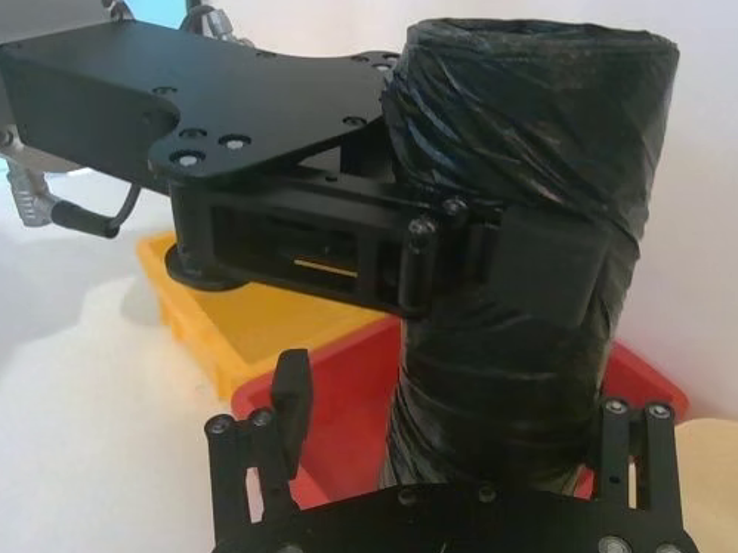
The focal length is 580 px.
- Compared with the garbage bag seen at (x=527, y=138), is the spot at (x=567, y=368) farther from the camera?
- yes
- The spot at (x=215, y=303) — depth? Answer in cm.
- About 51.4 centimetres.
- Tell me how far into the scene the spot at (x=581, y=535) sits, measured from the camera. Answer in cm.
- 10.5 centimetres.
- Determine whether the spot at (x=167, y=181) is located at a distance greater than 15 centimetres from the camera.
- no
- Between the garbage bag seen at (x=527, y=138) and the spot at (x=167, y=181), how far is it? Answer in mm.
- Estimated: 59 millimetres.
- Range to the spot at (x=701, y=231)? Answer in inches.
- Depth: 13.5 inches.
